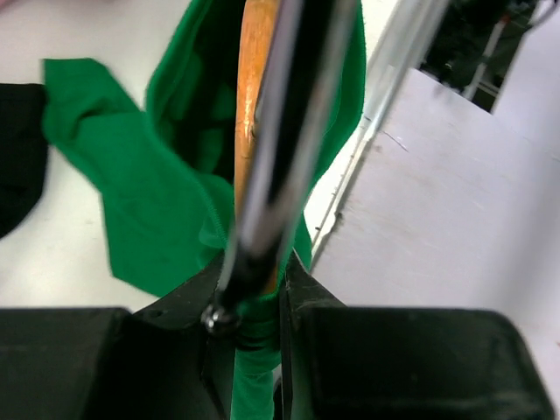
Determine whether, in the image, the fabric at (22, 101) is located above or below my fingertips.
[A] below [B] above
[B]
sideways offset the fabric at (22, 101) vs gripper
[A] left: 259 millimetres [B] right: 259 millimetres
[A]
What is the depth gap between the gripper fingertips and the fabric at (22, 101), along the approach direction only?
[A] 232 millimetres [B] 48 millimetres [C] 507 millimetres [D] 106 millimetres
[A]
